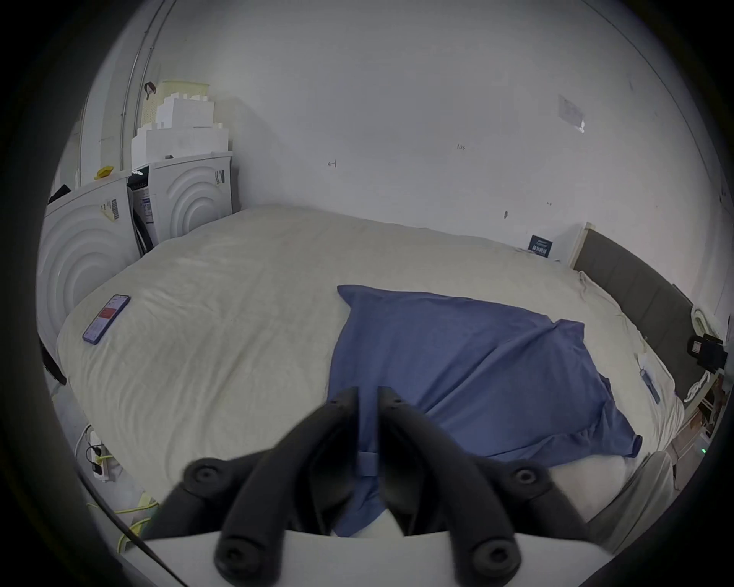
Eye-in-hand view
For this image, determine the depth of the point at (x=316, y=156).
A. 2.040 metres
B. 8.525 metres
C. 4.170 metres
D. 0.998 metres
Answer:
D. 0.998 metres
Roughly how far is the point at (x=237, y=224) from the point at (x=316, y=156) in the actual scene?
A. 0.578 metres
B. 1.139 metres
Answer:
A. 0.578 metres
Check whether the distance from the camera to the point at (x=406, y=155) is below 1.7 metres.
A. Yes
B. No
Answer:
A. Yes
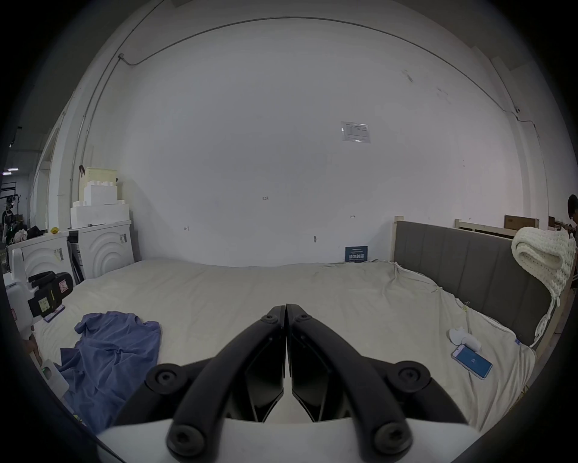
For this image, determine the depth of the point at (x=231, y=221).
A. 0.781 metres
B. 1.182 metres
C. 0.340 metres
D. 0.515 metres
Answer:
B. 1.182 metres
Roughly how far is the point at (x=227, y=305) from the point at (x=231, y=221) in the actual scene?
A. 1.463 metres
B. 0.324 metres
C. 3.107 metres
D. 0.689 metres
Answer:
D. 0.689 metres
Check whether the distance from the camera to the point at (x=227, y=305) is below 1.1 metres.
A. No
B. Yes
Answer:
B. Yes
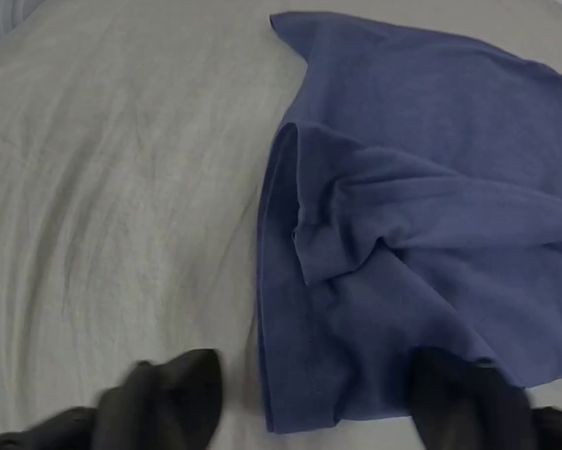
For this image, determine the depth of the point at (x=302, y=325).
A. 0.375 metres
B. 0.133 metres
C. 0.224 metres
Answer:
B. 0.133 metres
Roughly how far is the point at (x=182, y=338) from the point at (x=162, y=129) in the actual scene?
A. 0.196 metres
B. 0.050 metres
C. 0.125 metres
D. 0.079 metres
Answer:
C. 0.125 metres
Check whether the distance from the camera to the point at (x=182, y=338) is below 0.06 metres.
A. Yes
B. No
Answer:
B. No
